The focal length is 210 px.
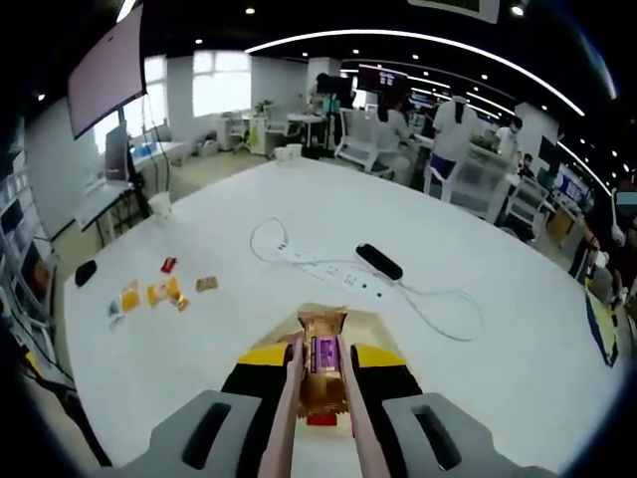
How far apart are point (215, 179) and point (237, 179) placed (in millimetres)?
2456

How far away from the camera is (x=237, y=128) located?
3.672 m

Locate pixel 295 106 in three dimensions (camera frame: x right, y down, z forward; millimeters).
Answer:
(-748, -3938, 4937)

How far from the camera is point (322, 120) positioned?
343.6 cm

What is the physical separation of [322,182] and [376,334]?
23.87 inches

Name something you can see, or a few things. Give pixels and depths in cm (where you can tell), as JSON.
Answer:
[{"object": "beige container", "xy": [386, 325]}, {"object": "black bar", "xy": [379, 261], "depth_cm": 43.1}, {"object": "white power strip", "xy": [320, 272], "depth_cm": 41.5}]

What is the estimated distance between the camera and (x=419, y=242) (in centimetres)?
51.8

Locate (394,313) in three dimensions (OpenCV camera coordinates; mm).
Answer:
(129, 118, 347)

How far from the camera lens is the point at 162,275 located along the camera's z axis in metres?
0.365

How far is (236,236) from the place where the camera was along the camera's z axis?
1.596 feet

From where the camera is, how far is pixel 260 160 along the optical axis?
342.7 centimetres

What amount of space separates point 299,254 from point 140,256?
424 mm

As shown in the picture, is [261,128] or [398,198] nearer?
[398,198]

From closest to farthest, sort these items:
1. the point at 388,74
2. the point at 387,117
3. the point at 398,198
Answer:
the point at 398,198
the point at 387,117
the point at 388,74

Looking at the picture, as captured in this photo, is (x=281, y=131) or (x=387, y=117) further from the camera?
(x=281, y=131)

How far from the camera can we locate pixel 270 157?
11.642 ft

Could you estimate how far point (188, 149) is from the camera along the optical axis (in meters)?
3.724

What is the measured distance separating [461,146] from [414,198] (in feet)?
4.947
